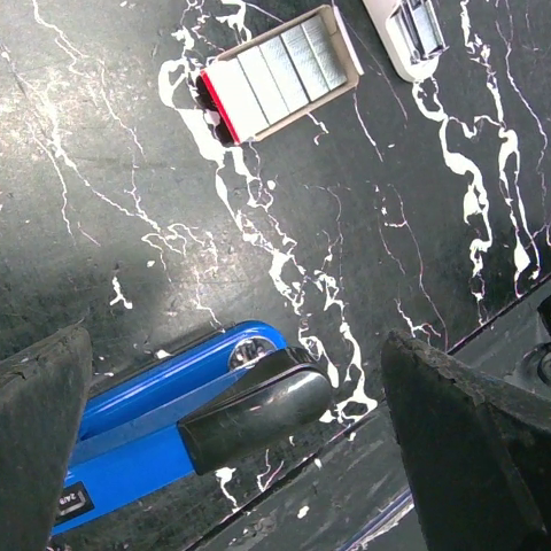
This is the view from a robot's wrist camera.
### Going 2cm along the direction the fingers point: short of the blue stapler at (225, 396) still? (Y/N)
N

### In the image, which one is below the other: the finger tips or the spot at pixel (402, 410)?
the spot at pixel (402, 410)

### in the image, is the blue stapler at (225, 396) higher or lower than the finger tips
lower

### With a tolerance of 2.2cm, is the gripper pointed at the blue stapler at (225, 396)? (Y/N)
N

